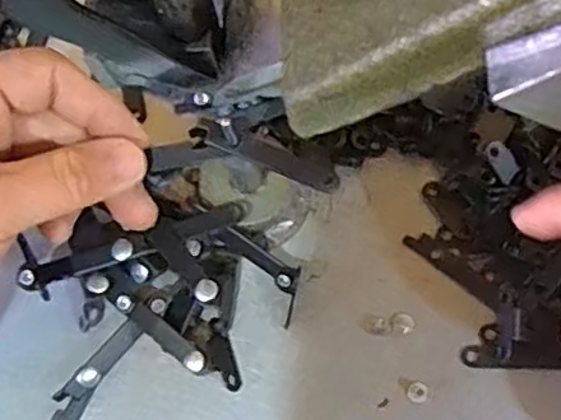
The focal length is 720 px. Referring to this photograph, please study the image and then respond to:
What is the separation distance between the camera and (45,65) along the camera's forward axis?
250 mm

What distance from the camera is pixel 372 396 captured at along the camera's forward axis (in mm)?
279

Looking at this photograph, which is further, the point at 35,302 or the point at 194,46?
the point at 35,302

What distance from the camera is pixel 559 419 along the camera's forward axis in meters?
0.269

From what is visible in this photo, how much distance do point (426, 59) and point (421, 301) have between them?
0.627ft

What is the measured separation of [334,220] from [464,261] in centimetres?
5.6

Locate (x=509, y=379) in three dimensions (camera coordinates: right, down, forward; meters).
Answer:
(0.089, 0.066, 0.274)

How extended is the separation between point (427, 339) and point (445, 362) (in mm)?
11

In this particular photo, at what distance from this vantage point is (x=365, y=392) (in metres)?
0.279

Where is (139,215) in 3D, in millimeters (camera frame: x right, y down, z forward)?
(-50, 2, 262)

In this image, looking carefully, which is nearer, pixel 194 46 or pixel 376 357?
pixel 194 46

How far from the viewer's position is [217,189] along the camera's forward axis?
11.62 inches

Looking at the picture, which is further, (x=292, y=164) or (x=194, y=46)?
(x=292, y=164)

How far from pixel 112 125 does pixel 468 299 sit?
15.2cm

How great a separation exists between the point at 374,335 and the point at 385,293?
0.057ft

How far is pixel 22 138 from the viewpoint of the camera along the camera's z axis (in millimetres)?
255

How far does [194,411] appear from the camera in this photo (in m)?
0.284

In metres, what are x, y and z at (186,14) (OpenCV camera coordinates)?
(-0.021, -0.045, 0.167)

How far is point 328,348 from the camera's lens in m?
0.284

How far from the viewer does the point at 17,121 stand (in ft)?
0.831

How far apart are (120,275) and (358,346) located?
0.098 m
